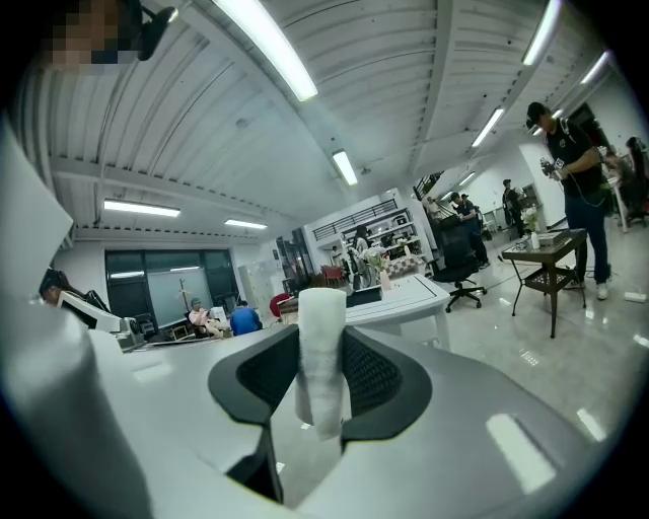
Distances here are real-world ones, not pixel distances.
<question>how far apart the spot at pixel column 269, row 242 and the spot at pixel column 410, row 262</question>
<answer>503.5 centimetres</answer>
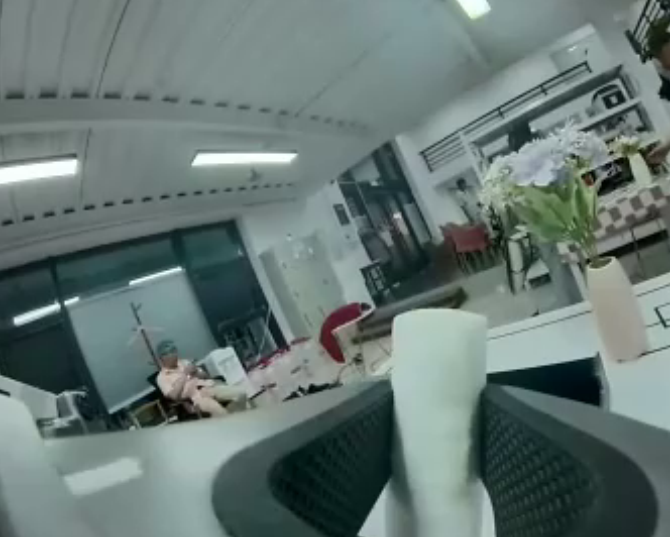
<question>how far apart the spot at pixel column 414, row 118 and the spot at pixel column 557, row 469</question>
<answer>457.0 centimetres</answer>
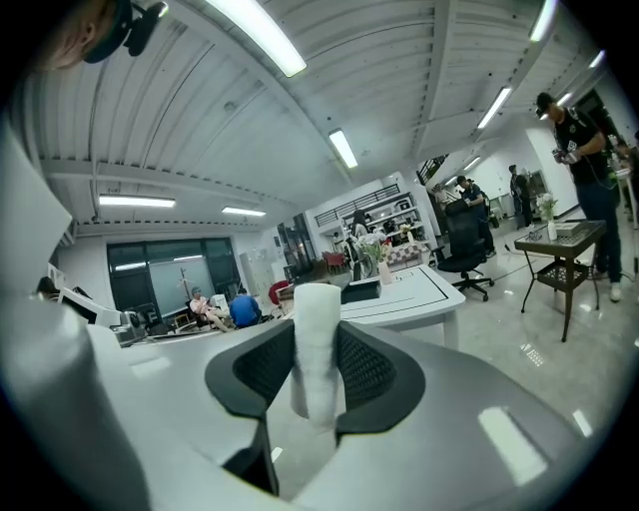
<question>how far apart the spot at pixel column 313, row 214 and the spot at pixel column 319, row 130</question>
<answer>499.7 centimetres</answer>
